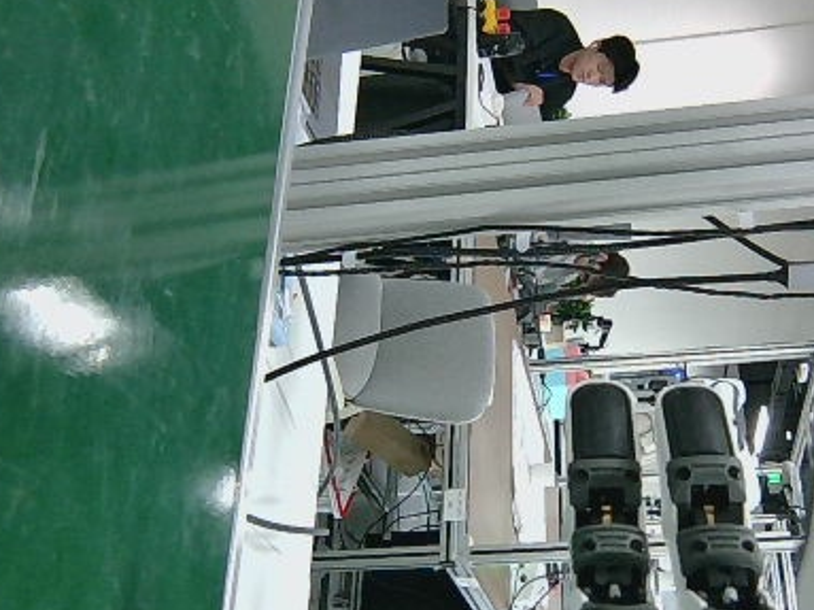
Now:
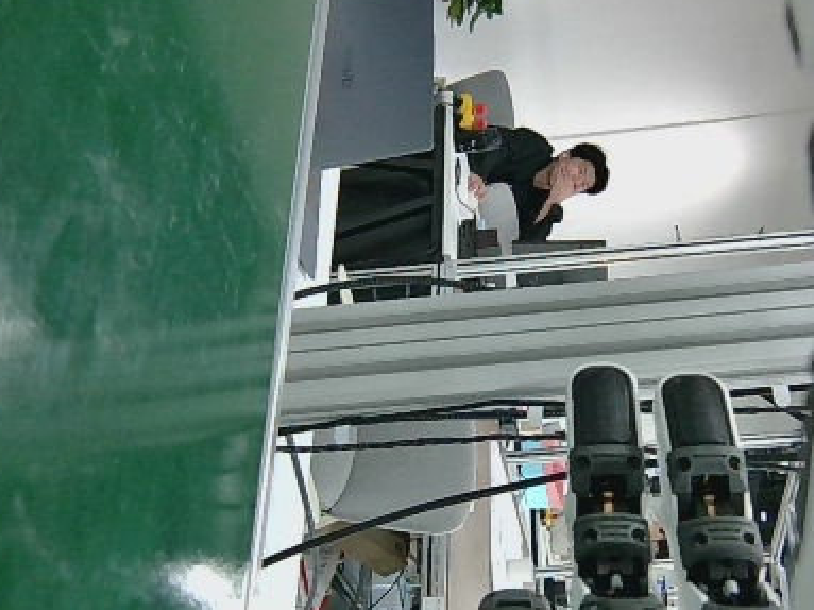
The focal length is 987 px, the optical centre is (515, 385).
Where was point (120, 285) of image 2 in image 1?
[147, 37]
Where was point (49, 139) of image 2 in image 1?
out of view
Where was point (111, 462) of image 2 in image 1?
[143, 172]
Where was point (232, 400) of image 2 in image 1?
[242, 166]
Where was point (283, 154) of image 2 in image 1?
out of view
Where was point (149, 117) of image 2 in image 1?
out of view
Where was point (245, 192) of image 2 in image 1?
out of view
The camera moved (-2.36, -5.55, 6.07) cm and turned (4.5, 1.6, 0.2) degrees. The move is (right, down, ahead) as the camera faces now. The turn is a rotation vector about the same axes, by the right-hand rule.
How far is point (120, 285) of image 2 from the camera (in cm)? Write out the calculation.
In image 1: (147, 37)
Lens distortion: small
Corrected for the turn = (147, 37) rotated by (-4.5, -1.6, -0.2) degrees = (124, 120)
Parallax in y = 120 - 285 = -165 px
Pixels from centre = 120 - 385 = -265 px
Depth = (focal length × move down - pixels from centre × move ahead) / parallax = (987 × (-5.55) - (-265) × 6.07) / (-165) = (-5477.85 - (-1608.55)) / (-165) = -3869.3 / (-165) = 23.5 cm
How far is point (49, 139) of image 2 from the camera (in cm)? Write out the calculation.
In image 1: out of view, so can't triangulate
Depth ≈ 20.6 cm
